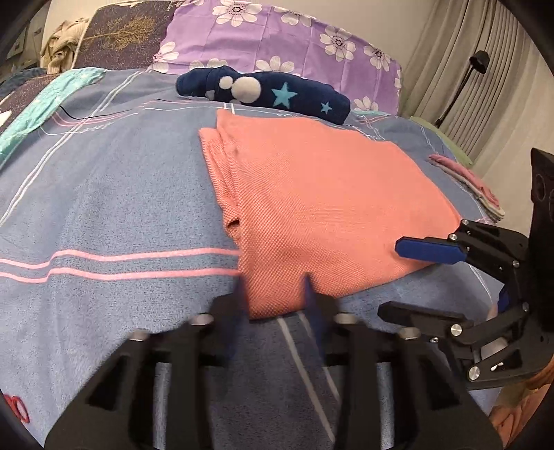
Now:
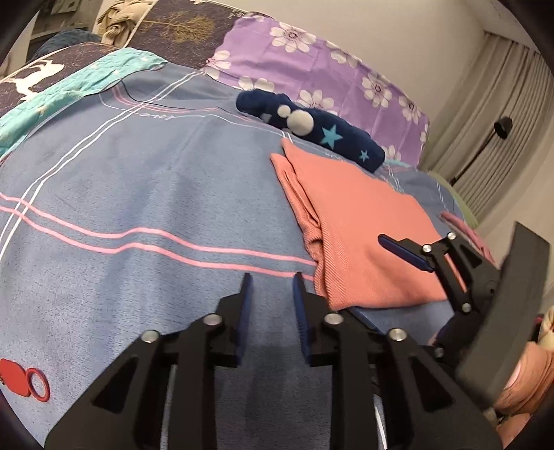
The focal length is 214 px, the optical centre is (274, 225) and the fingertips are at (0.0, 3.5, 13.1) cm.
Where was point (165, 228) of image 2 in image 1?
[73, 246]
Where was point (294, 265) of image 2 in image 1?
[210, 258]
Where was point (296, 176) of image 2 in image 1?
[223, 147]
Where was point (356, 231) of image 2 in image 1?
[306, 199]
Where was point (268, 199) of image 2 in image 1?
[186, 182]
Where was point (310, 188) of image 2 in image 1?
[240, 156]
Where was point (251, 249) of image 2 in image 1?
[156, 250]
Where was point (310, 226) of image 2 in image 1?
[228, 205]
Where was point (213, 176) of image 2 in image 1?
[130, 173]
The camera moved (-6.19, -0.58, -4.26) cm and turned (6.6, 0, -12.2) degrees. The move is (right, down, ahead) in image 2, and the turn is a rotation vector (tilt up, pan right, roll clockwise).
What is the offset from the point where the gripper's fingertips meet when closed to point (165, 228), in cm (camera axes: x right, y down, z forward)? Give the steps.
In image 1: (73, 246)
Lens distortion: too large to triangulate
Depth ≈ 14.5 cm
Right of the camera ≈ -8.1 cm
Down from the camera ≈ 0.2 cm
From the fingertips = (right, down, depth) − fingertips = (-8.1, 0.2, 14.5) − (0.0, 3.5, 13.1) = (-8.1, -3.3, 1.4) cm
Between the fingers? no
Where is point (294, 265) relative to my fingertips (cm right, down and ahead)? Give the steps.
In image 1: (210, 258)
Lens distortion: small
With the camera's turn undone = (210, 258) rotated by (-6.6, 0, 12.2) degrees = (200, 269)
Parallax in x = 200 − 294 = -94 px
Pixels from centre = 200 − 274 = -74 px
Depth = (focal length × move right − pixels from centre × move ahead) / parallax = (214 × (-6.19) − (-74) × (-4.26)) / (-94) = (-1324.66 − 315.24) / (-94) = -1639.9 / (-94) = 17.4 cm
Right of the camera = (x − centre x) × depth / focal length = (294 − 274) × 17.4 / 214 = 1.6 cm
Down from the camera = (y − centre y) × depth / focal length = (265 − 225) × 17.4 / 214 = 3.3 cm
From the fingertips = (right, down, depth) − fingertips = (1.6, 3.3, 17.4) − (0.0, 3.5, 13.1) = (1.6, -0.2, 4.3) cm
Between the fingers? no
